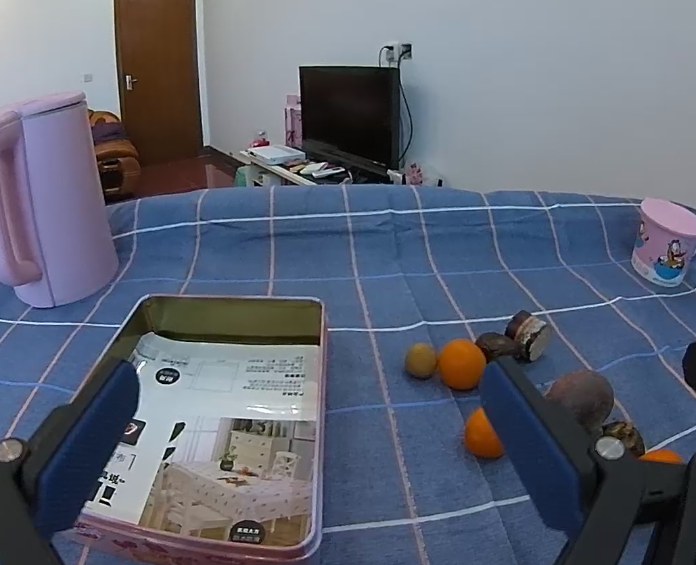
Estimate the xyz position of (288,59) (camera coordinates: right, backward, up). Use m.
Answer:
(-0.366, -2.386, 1.441)

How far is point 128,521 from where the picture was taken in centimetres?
18.0

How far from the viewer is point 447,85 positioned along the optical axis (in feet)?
4.89

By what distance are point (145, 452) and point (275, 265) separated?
0.26 meters

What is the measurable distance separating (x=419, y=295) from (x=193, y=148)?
4.32 m

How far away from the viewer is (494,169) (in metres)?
1.45

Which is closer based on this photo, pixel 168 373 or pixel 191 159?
pixel 168 373

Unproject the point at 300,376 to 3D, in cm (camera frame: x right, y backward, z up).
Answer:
(-3.4, -30.2, -7.0)

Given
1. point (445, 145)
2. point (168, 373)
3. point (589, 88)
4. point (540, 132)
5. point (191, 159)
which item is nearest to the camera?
point (168, 373)

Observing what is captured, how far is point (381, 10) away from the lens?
161.5 cm

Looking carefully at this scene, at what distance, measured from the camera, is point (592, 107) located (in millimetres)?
1039

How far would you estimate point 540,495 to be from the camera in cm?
7.4

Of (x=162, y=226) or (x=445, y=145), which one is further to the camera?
(x=445, y=145)

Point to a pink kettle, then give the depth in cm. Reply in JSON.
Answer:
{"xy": [38, 201], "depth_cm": 31.0}

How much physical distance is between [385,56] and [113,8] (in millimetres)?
3182

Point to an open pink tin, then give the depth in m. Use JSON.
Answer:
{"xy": [245, 552], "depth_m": 0.144}

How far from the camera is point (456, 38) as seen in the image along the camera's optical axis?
1358mm

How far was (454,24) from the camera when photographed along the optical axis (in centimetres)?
134.2

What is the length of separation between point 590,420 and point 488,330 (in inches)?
5.67
